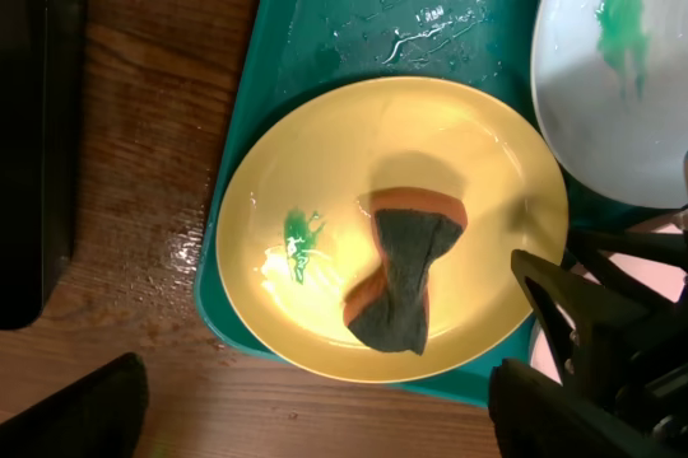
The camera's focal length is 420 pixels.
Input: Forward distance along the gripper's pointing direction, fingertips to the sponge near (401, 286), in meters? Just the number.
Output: 0.112
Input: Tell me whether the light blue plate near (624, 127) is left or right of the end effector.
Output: right
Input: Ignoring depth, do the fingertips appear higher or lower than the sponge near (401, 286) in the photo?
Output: lower
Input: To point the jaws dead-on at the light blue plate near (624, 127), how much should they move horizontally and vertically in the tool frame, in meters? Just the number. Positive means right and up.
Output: (0.159, 0.026)
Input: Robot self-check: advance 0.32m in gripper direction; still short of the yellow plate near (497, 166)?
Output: nope
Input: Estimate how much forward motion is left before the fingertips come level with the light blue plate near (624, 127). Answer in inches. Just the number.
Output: 5.7
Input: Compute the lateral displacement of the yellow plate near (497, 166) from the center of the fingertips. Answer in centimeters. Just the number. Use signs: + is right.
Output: 9.5
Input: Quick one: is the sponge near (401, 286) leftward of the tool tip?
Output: nope
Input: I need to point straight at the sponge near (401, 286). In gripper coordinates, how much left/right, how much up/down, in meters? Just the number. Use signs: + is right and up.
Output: (0.044, -0.051)
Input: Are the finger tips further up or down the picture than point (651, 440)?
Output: up
